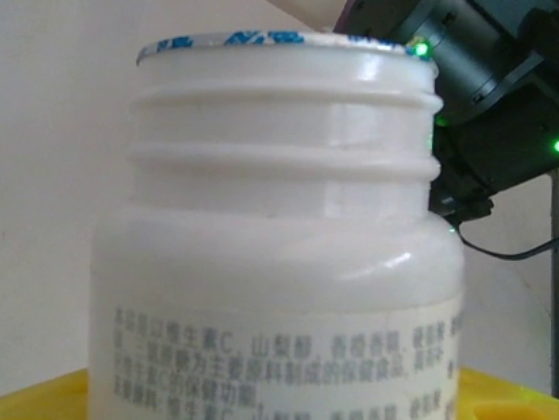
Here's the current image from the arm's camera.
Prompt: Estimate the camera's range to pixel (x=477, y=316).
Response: 42.5 cm

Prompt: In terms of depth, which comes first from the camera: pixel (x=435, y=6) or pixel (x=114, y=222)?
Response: pixel (x=114, y=222)

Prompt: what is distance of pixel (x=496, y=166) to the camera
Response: 25.1 cm

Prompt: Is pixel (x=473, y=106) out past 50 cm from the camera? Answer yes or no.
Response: no

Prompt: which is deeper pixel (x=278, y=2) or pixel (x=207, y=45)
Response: pixel (x=278, y=2)

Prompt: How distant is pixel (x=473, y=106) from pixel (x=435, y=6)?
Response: 4.5 cm

